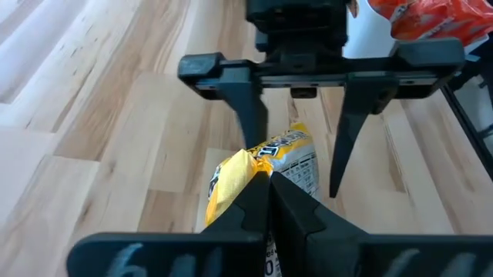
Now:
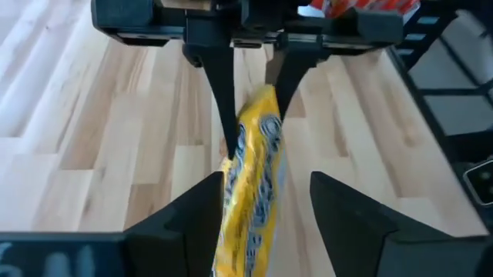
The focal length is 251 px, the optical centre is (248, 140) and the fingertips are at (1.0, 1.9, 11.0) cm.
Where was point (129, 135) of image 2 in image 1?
[151, 126]
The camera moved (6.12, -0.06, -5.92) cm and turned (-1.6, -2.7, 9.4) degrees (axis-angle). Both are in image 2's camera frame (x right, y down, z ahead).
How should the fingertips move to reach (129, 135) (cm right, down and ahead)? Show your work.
Same point in image 1: (151, 126)
Lens distortion: small
With the camera's turn undone = (151, 126) rotated by (1.6, 2.7, -9.4) degrees = (163, 134)
Disparity in x = 163 - 129 = 34 px
Pixels from centre = 163 - 248 = -85 px
Depth = (focal length * move right - pixels from centre * move ahead) / disparity = (251 * 6.12 - (-85) * (-5.92)) / 34 = (1536.12 - 503.2) / 34 = 1032.92 / 34 = 30.4 cm
Right of the camera = (x - centre x) * depth / focal length = (129 - 248) * 30.4 / 251 = -14.4 cm
Down from the camera = (y - centre y) * depth / focal length = (135 - 140) * 30.4 / 251 = -0.6 cm
Offset = (right, down, depth) - fingertips = (-14.4, -0.6, 30.4) - (1.0, 1.9, 11.0) = (-15.4, -2.5, 19.4) cm
Between the fingers? no
